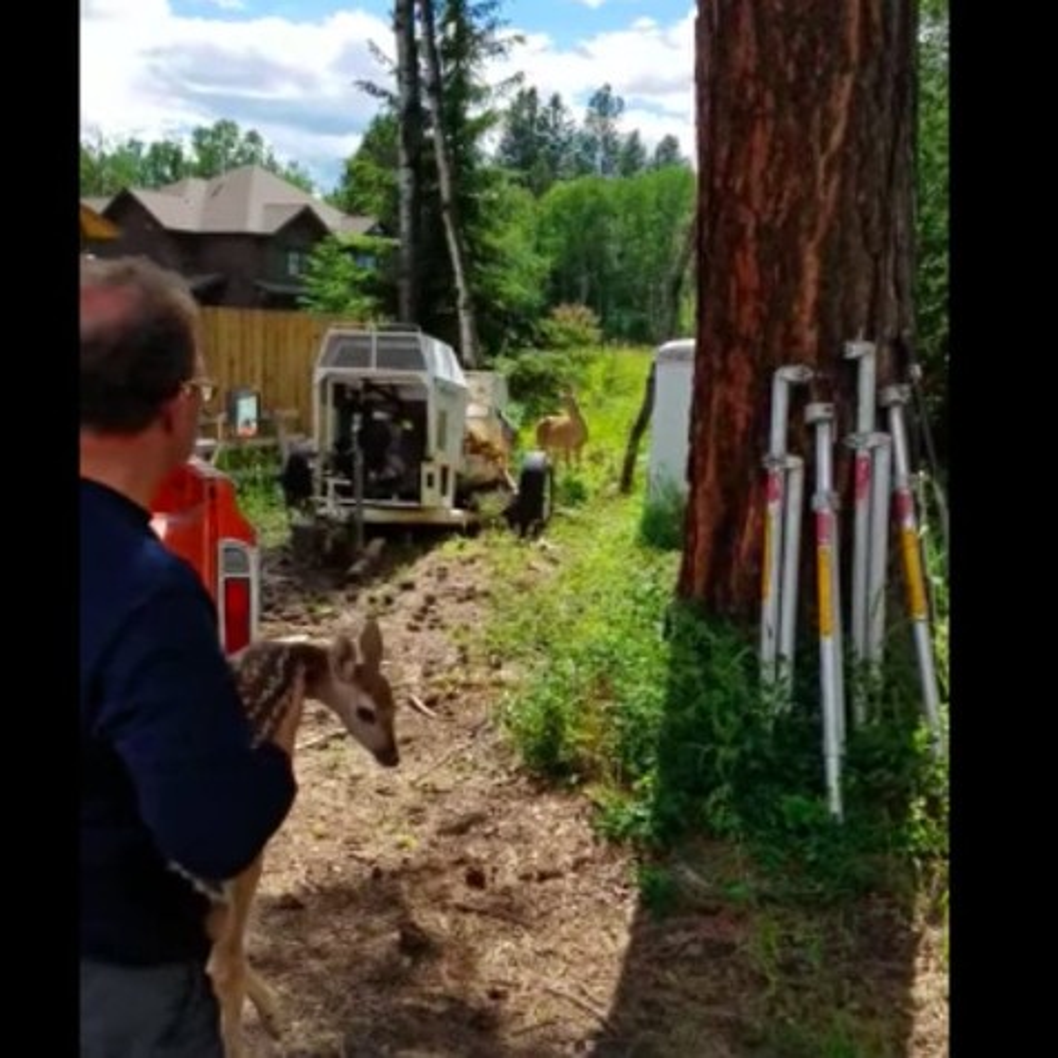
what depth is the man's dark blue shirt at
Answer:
259 cm
